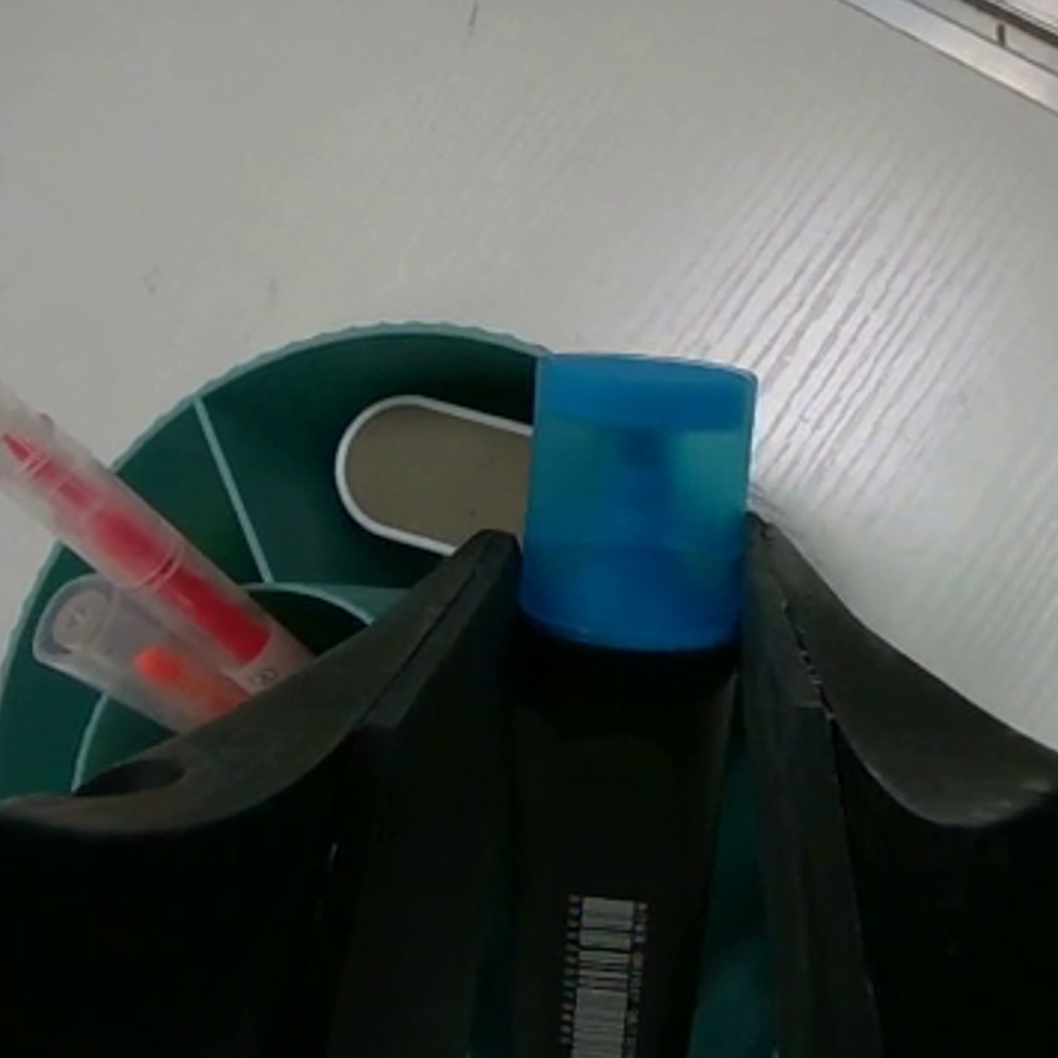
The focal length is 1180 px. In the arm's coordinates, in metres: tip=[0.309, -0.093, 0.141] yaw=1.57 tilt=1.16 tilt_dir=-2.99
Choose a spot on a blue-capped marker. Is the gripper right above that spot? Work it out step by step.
Blue-capped marker: pixel (637, 500)
Spot straight below the gripper: (630, 552)
Offset right in the image ≈ 0.008 m
Offset up in the image ≈ 0.003 m
Image right, in the arm's axes = (cos(yaw), sin(yaw)) = (cos(1.57), sin(1.57)) = (0.001, 1.000)
Image up, in the arm's axes = (-sin(yaw), cos(yaw)) = (-1.000, 0.001)
Move = offset right · image right + offset up · image up = 0.008 · (0.001, 1.000) + 0.003 · (-1.000, 0.001) = (-0.003, 0.008) m
New position = tip + move = (0.309, -0.093) + (-0.003, 0.008) = (0.306, -0.085) m
Length of the move = √((-0.003)² + 0.008²) = 0.009 m
Lined up (within 0.02 m)? 0.009 < 0.02, so yes
